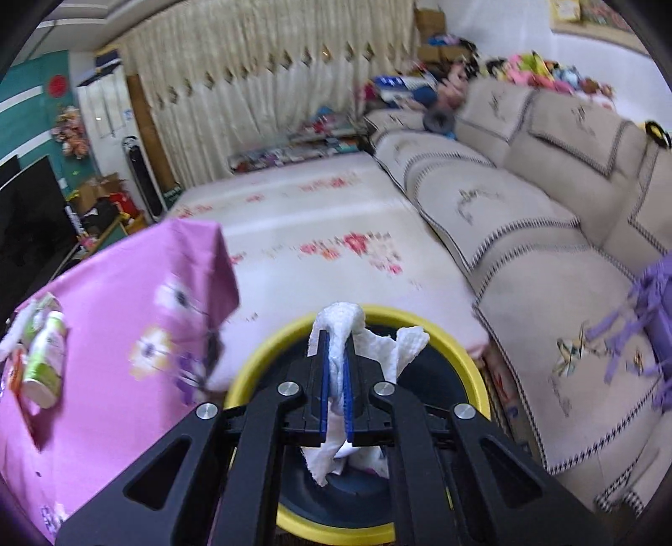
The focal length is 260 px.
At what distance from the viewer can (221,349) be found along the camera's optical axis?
2.634 ft

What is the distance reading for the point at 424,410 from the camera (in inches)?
2.56

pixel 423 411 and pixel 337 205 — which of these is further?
pixel 337 205

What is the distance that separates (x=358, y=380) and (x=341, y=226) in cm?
121.9

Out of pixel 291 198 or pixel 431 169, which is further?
pixel 291 198

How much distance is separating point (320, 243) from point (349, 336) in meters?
1.081

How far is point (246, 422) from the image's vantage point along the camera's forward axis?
60 millimetres

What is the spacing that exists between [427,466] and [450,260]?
1.060 metres

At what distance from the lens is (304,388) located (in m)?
0.080

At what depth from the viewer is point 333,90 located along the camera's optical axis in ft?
6.831

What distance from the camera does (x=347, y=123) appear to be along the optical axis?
2.228 m

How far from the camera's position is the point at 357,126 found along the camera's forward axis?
7.137ft

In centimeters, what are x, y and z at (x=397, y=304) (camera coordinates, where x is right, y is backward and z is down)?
(21.9, -86.8, 10.1)

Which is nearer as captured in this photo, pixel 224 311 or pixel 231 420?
pixel 231 420

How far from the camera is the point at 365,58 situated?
182.9 centimetres

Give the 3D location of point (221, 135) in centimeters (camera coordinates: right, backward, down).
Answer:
(-117.0, -223.6, -145.5)

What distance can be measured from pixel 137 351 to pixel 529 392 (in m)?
0.776

